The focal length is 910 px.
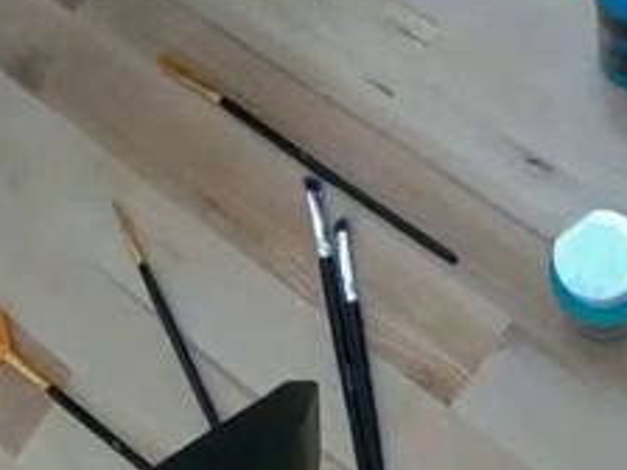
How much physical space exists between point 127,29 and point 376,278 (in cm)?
17.6

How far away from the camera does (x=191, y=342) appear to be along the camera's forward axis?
0.40m

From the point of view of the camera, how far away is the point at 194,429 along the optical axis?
393 millimetres

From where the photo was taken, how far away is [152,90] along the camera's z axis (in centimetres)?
43.7

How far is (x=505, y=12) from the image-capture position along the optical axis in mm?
386

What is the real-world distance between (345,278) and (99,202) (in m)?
0.13

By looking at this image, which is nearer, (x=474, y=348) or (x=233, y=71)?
(x=474, y=348)

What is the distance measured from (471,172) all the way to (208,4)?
0.501 ft

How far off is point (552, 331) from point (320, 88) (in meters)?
0.15

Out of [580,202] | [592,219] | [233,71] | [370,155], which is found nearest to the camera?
[592,219]

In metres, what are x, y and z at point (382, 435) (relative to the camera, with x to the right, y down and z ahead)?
(0.028, 0.081, 0.365)

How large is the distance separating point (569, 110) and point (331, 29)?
0.11m

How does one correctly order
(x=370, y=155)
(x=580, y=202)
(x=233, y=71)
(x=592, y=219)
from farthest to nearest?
1. (x=233, y=71)
2. (x=370, y=155)
3. (x=580, y=202)
4. (x=592, y=219)

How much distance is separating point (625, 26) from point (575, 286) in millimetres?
106

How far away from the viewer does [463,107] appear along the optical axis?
1.258 ft

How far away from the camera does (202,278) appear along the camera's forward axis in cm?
40.7

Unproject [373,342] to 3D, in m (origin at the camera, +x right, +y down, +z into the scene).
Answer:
(0.026, 0.045, 0.374)

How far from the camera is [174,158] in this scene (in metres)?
0.42

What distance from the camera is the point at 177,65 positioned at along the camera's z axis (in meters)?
0.43

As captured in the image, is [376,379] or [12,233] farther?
[12,233]

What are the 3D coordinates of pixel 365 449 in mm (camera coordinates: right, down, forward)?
(21, 86, 362)

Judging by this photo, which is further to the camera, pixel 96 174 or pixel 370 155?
pixel 96 174

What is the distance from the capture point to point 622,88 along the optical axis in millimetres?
361
